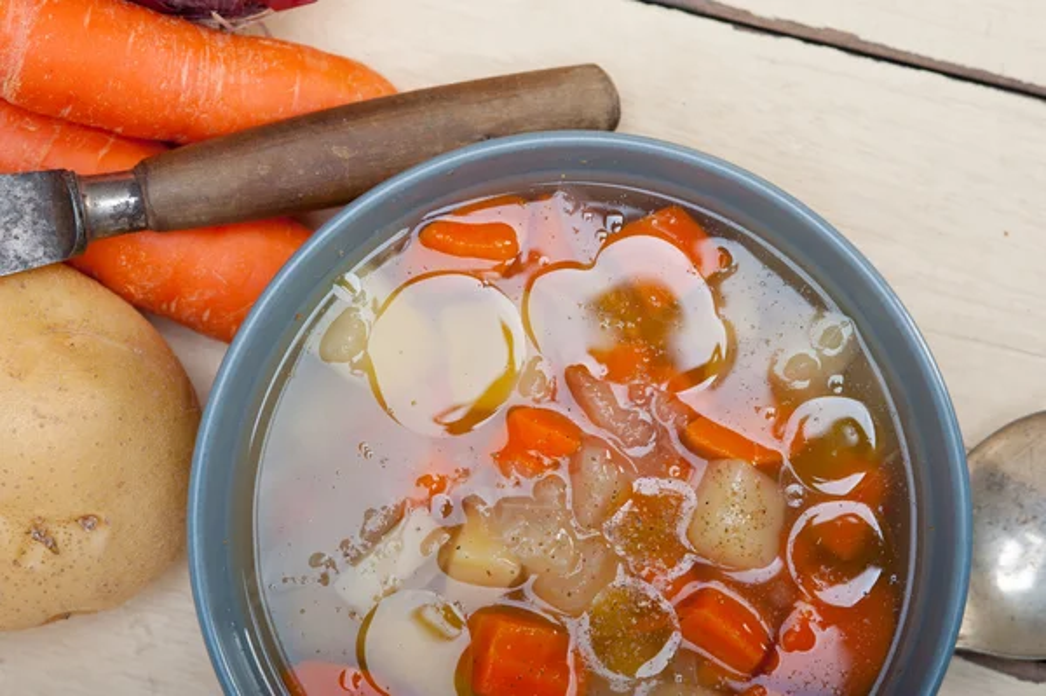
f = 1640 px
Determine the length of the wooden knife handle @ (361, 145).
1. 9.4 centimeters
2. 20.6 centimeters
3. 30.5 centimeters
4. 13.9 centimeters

1. 9.4 centimeters

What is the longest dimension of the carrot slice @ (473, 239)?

1.9 centimeters

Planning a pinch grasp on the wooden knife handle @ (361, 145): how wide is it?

1.6 centimeters

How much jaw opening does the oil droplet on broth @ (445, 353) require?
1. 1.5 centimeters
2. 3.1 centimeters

2. 3.1 centimeters

